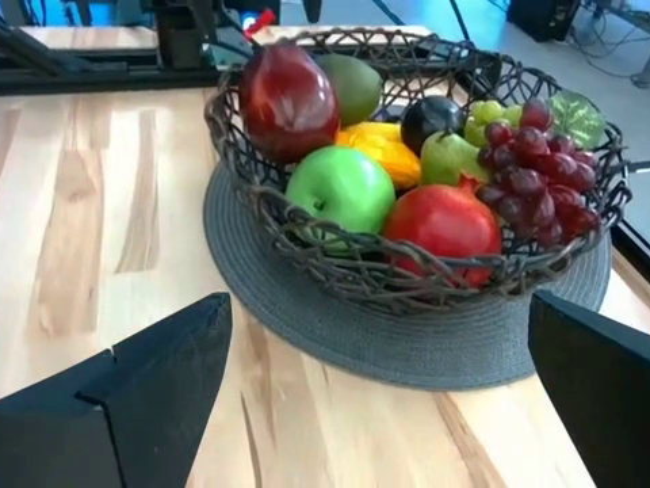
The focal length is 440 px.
Q1. Planning a pinch grasp on the produce at x=287, y=100: how wide is it? Give it in mm.
A1. 69

Q2. What's the range from the camera to the pear at x=450, y=153? Give it in mm.
A2. 316

Q3. What's the distance to the produce at x=287, y=100 from the camera position? Give it in mm.
A3. 316

